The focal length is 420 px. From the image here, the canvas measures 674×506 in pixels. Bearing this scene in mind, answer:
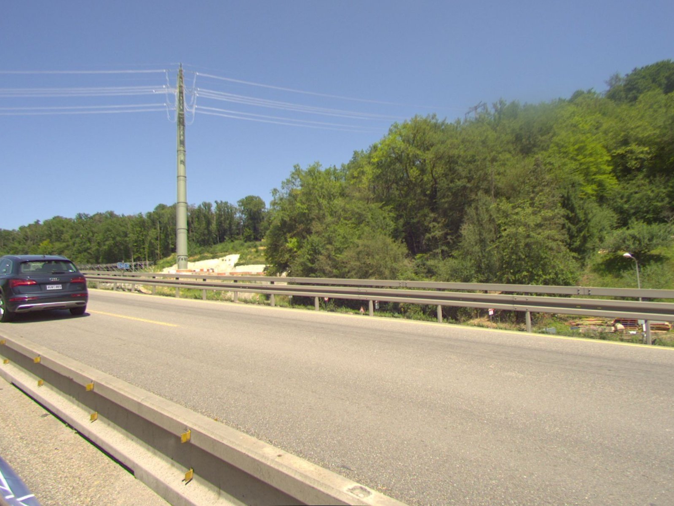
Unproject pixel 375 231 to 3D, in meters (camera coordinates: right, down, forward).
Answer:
(4.75, -2.62, 52.33)

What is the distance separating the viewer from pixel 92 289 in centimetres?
978

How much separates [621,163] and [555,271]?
2904cm

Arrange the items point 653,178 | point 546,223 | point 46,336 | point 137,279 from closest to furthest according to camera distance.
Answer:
1. point 46,336
2. point 137,279
3. point 546,223
4. point 653,178

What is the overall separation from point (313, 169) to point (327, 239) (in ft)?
54.7

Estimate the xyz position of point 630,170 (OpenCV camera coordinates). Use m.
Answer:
(40.77, -11.10, 59.68)

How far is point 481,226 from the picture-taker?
4606cm

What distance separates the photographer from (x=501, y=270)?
43.6 meters

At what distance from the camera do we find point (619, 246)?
44624mm

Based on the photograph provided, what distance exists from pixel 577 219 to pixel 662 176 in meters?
22.0

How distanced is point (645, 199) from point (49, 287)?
6454cm

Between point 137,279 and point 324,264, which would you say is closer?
point 137,279

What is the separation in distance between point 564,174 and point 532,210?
434 inches

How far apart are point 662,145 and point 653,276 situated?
99.8ft

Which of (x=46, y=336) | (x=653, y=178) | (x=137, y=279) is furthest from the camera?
(x=653, y=178)

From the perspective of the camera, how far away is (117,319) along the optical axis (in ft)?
34.1

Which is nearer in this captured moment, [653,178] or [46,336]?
[46,336]

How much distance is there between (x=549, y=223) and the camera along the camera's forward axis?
143 feet

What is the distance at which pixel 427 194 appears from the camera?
6318cm

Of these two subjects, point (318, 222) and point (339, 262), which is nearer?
point (339, 262)

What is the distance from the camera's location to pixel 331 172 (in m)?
73.4

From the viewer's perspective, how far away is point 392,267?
4579 centimetres

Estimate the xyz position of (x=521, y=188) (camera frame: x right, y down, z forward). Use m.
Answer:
(20.78, -7.12, 48.09)
